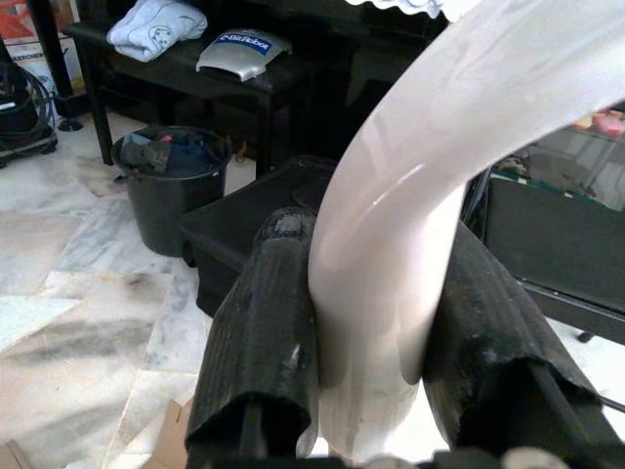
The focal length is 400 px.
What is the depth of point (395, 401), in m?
0.074
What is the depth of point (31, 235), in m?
1.033
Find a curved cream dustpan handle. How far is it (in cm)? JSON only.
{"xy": [521, 67], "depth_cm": 6.0}
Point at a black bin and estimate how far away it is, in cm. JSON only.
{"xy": [161, 197], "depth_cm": 90.3}
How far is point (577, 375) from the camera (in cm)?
6.9
